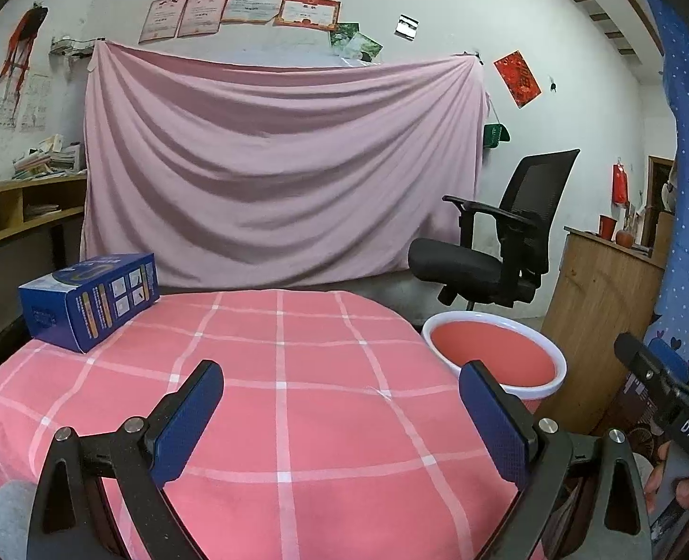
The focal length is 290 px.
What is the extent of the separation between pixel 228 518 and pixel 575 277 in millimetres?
1004

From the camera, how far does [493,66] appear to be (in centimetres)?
113.9

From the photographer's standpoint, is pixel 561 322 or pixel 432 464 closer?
pixel 432 464

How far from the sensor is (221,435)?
18.3cm

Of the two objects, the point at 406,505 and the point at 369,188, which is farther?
the point at 369,188

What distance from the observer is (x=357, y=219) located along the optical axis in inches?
47.37

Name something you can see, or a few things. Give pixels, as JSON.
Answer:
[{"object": "grey sleeve", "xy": [8, 521]}]

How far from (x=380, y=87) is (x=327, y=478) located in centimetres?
131.5

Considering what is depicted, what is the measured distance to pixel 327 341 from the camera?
0.356 m

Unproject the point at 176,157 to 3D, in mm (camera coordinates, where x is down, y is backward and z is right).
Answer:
(-474, -910, -643)

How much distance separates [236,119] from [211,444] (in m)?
1.135

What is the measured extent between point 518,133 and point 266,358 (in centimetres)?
174.7

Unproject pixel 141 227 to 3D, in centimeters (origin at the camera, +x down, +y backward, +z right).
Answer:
(-21.1, -93.3, -80.5)

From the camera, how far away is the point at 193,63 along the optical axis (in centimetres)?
79.7

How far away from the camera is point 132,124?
31.22 inches

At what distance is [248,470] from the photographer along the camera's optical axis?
0.157 metres

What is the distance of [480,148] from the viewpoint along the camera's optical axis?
3.940ft

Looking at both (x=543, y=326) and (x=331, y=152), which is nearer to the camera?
(x=543, y=326)
